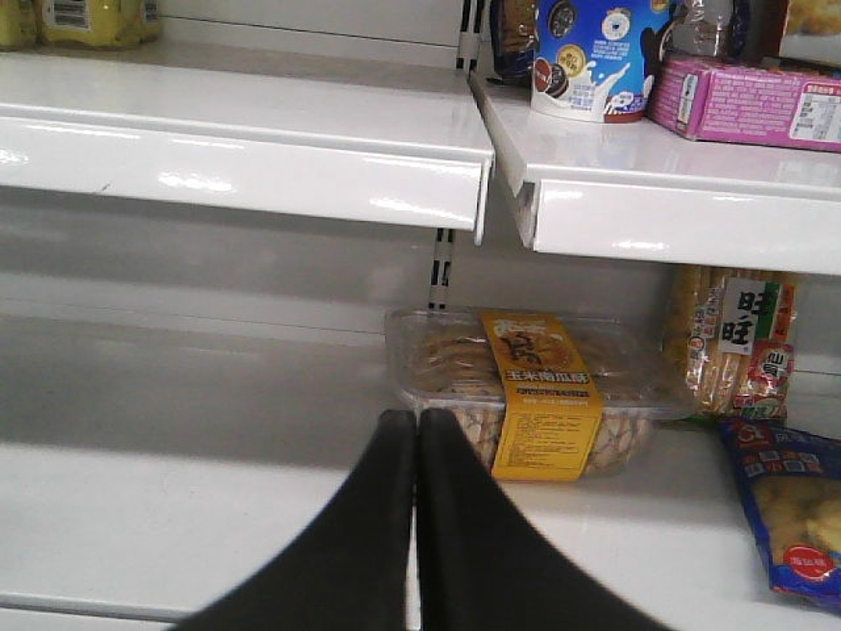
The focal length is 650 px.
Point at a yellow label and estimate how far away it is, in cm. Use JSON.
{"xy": [553, 400], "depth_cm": 48.4}
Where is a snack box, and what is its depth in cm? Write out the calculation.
Position in the image: (704, 99)
Edge pixels: (743, 142), (750, 68)
Apparent span = √((750 - 743)² + (142 - 68)²) = 74 px
Real span ≈ 3.6 cm
Depth = focal length × real span / apparent span = 650 × 3.6 / 74 = 31.6 cm
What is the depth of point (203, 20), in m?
0.578
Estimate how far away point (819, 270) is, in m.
0.258
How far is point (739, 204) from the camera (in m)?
0.255
